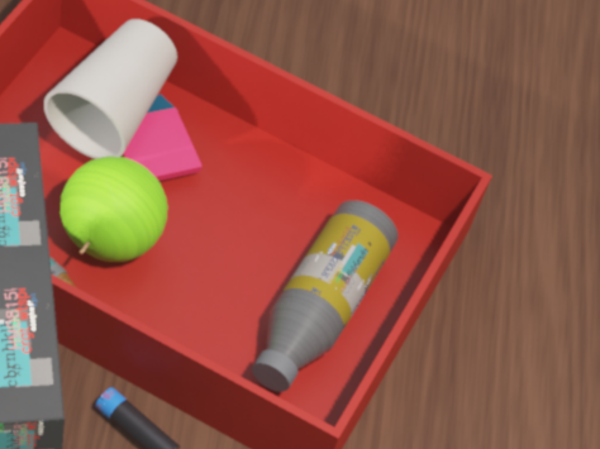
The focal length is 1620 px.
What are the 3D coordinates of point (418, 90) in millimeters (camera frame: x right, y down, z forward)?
(99, -112, 1355)

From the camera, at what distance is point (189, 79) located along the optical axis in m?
1.299

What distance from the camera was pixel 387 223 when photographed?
1.209 metres

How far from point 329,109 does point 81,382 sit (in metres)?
0.285

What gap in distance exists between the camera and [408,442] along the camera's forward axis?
3.817 ft

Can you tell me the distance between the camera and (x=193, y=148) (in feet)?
4.135

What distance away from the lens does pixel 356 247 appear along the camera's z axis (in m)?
1.186

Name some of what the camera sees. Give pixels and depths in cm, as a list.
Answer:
- battery [137, 426]: 111.7 cm
- bottle [324, 291]: 116.0 cm

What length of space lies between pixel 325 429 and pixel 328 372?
0.113 metres

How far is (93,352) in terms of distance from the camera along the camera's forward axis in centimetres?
114.9

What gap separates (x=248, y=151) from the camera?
128.7 centimetres

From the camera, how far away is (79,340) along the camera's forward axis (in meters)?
1.147

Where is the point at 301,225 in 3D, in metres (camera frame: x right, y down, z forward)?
(0.001, 0.001, 1.254)
